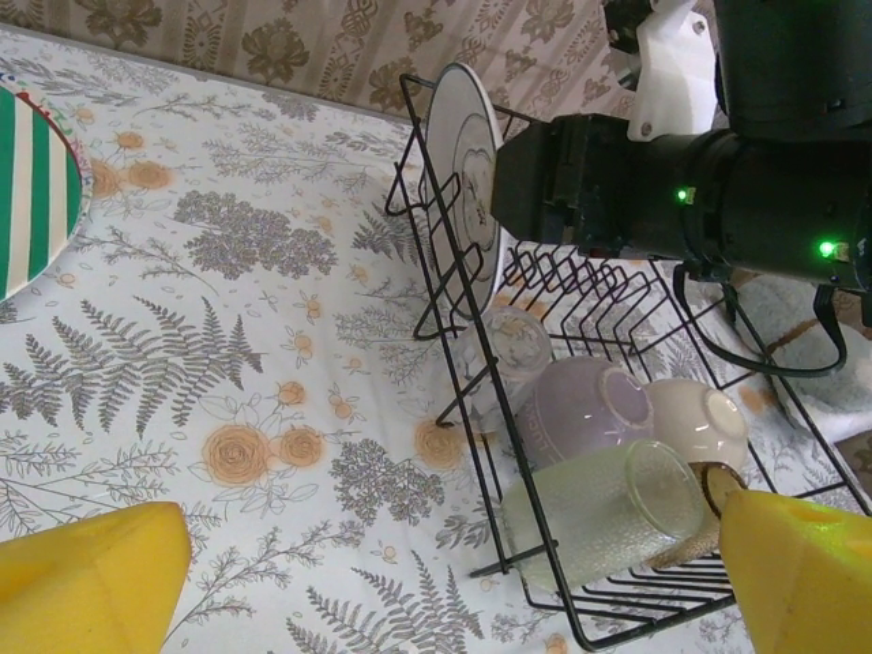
With 12 o'clock as straight ahead, which is closer to the direction of the lilac bowl @ x=586, y=408 for a viewer in front of the camera looking back at it: 3 o'clock or 9 o'clock?
9 o'clock

Is the horizontal gap from the lilac bowl @ x=586, y=408 to the right edge bigger than half the image width?
No

